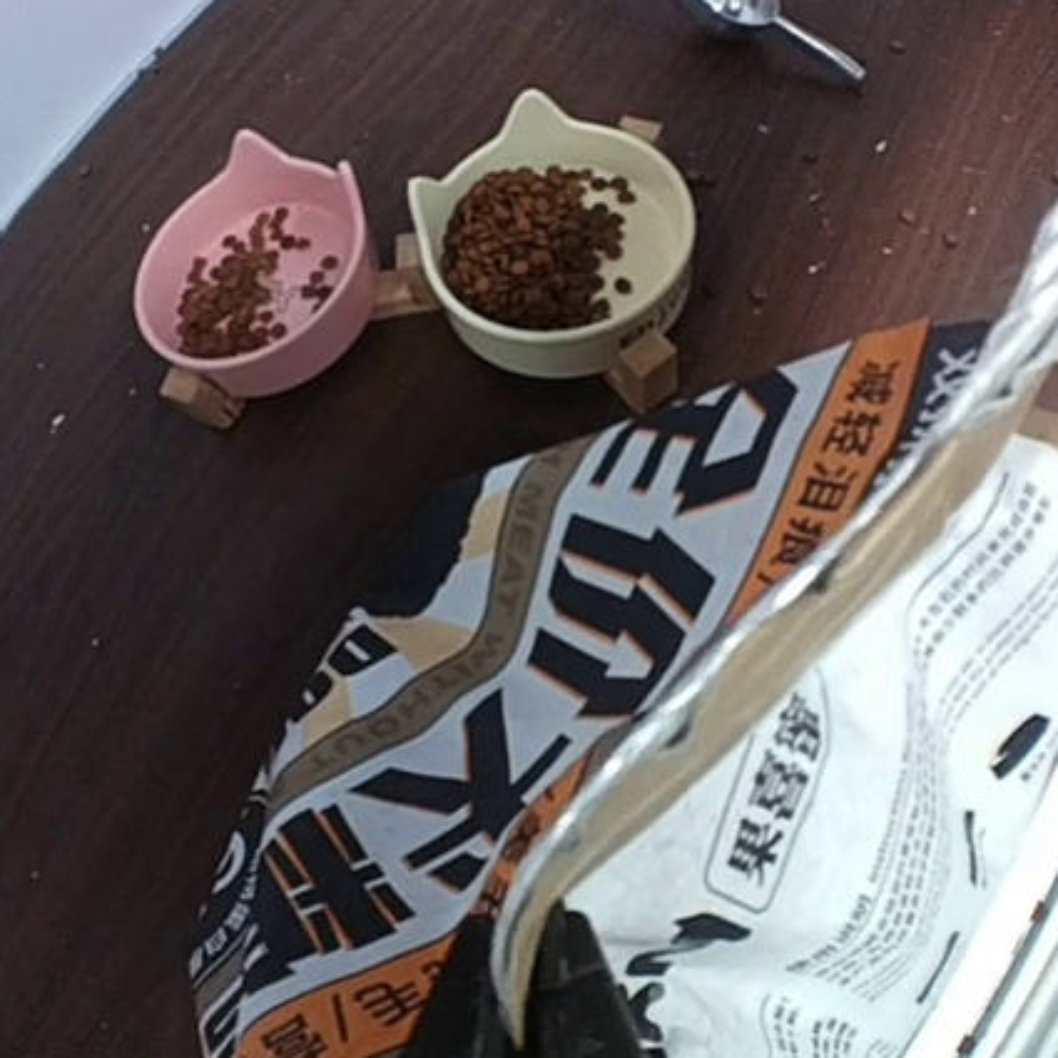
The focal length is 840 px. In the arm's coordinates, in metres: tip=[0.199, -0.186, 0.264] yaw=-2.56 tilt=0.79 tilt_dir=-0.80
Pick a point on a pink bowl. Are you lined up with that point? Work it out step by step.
Pink bowl: pixel (265, 180)
Going straight down, the gripper lands at: (518, 952)
Gap right in the image ≈ -0.177 m
Gap up in the image ≈ 0.331 m
Image right, in the arm's axes = (cos(yaw), sin(yaw)) = (cos(-2.56), sin(-2.56)) = (-0.836, -0.549)
Image up, in the arm's axes = (-sin(yaw), cos(yaw)) = (0.549, -0.836)
Move = gap right * image right + gap up * image up = -0.177 * (-0.836, -0.549) + 0.331 * (0.549, -0.836) = (0.330, -0.180) m
Target = tip + move = (0.199, -0.186) + (0.330, -0.180) = (0.529, -0.366) m
Distance to move = sqrt(0.330^2 + (-0.180)^2) = 0.376 m
Lined up (within 0.02 m)? 0.376 >= 0.02, so no
